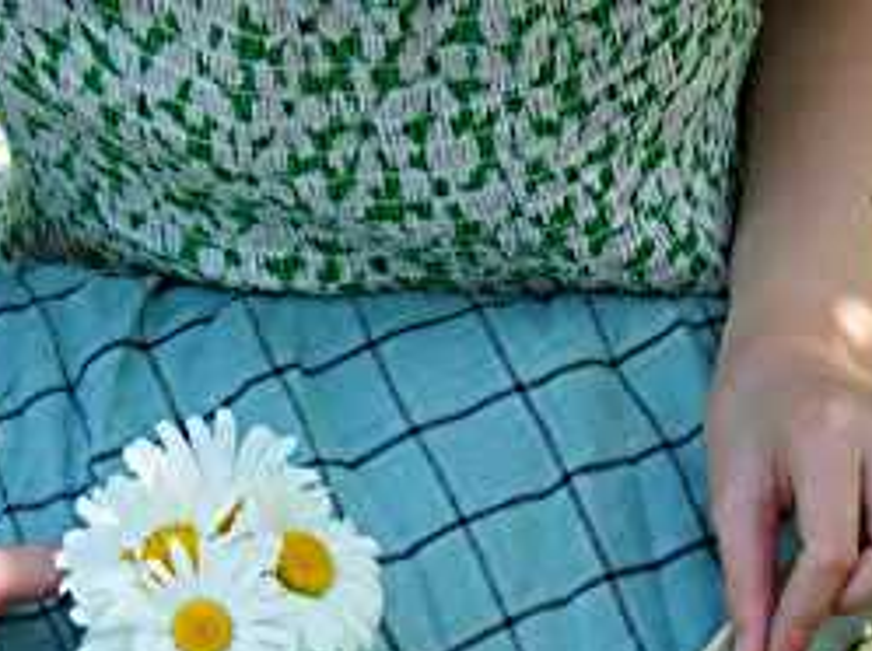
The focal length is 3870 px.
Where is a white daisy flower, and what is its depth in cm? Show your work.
Location: (169, 502)
Endpoints: (68, 572), (271, 432)
Apparent span = √((271 − 68)² + (572 − 432)²) = 247 px
True span ≈ 6.8 cm
Distance = focal length × true span ÷ apparent span = 3870 × 6.8 ÷ 247 = 106.5 cm
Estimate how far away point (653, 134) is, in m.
1.18
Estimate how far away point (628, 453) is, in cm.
118.3
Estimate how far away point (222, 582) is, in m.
1.05
